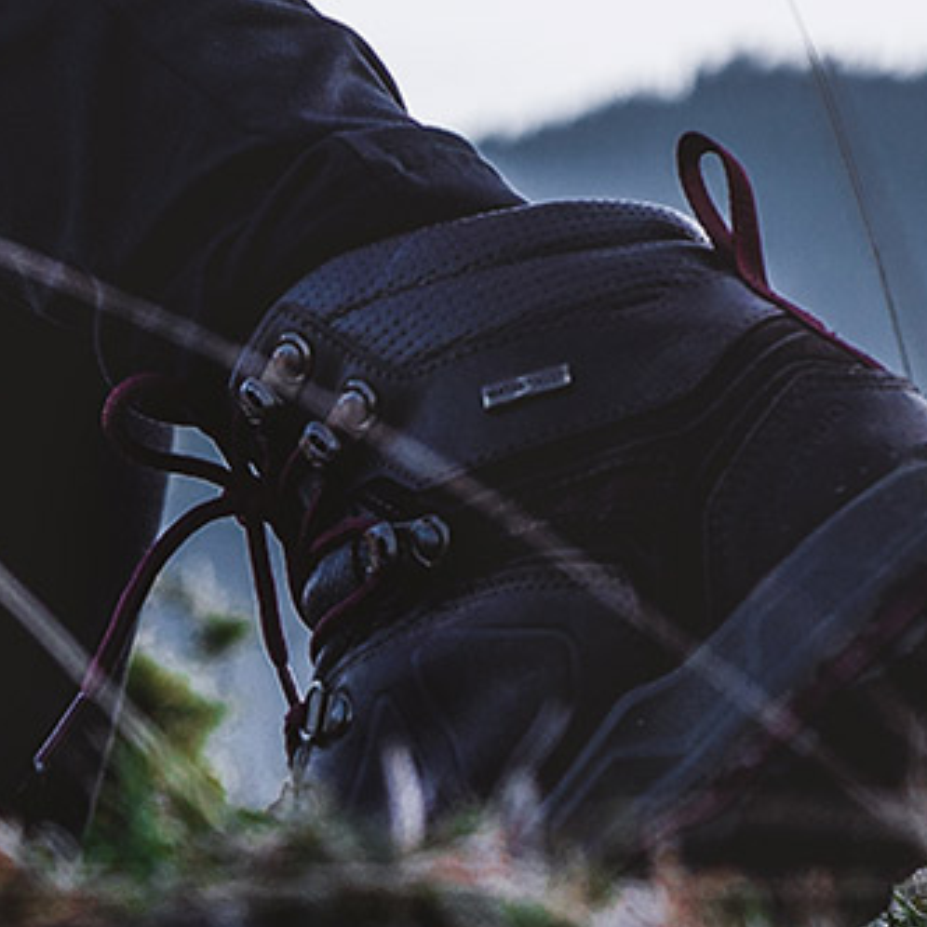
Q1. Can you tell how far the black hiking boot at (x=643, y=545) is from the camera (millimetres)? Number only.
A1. 823

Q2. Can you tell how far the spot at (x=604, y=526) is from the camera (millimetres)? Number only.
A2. 826

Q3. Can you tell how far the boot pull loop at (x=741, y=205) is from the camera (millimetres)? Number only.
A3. 897

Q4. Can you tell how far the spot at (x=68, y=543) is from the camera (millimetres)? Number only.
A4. 1022

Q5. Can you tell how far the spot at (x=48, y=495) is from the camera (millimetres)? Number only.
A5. 1015

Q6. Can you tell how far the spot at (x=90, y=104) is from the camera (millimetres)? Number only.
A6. 868

